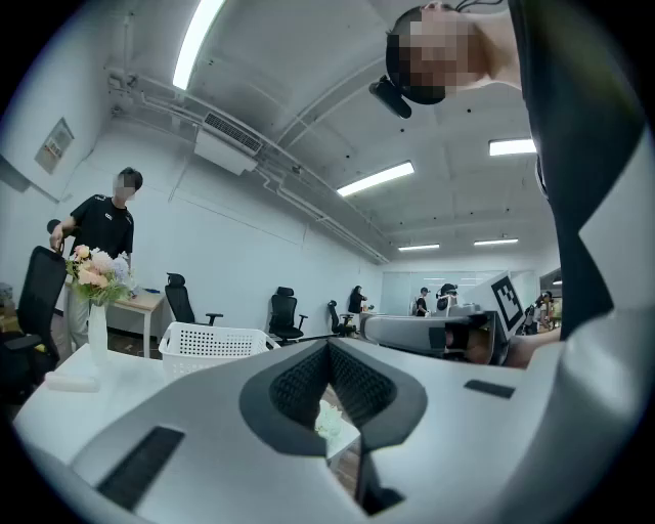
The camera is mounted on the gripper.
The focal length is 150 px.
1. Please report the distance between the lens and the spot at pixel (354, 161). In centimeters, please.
270.3
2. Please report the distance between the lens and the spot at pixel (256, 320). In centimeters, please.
266.8
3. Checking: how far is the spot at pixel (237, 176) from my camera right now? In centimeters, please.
245.9
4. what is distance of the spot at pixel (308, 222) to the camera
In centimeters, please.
367.1
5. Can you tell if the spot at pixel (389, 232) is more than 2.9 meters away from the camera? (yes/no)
yes
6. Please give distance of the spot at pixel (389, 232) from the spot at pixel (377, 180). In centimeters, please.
335.5
